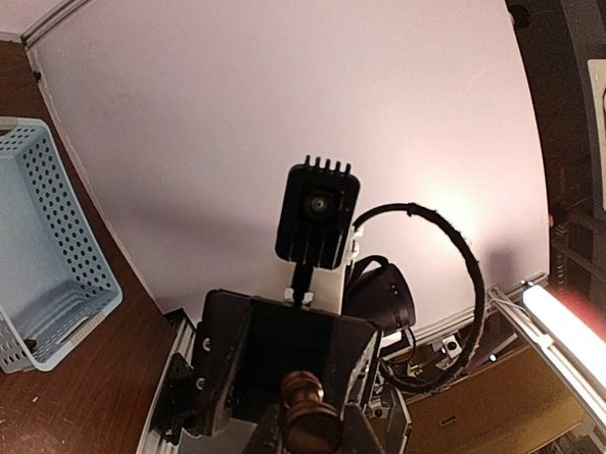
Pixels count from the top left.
- How far away from the viewer does the spot at <585, 139> sit (millimetres)? Digits only.
= 2061
- does the spot at <206, 240> sit closer to the lens than the light blue lattice basket near <35, 264> does
Answer yes or no.
= No.
- Depth check: which is nearer the camera, the spot at <267, 2> or the spot at <563, 451>?
= spot at <267, 2>
- the depth at the spot at <532, 419> (millimetres)? Digits only.
= 2243
- distance camera the spot at <244, 199>
In millimetres, please. Digits only.
= 674
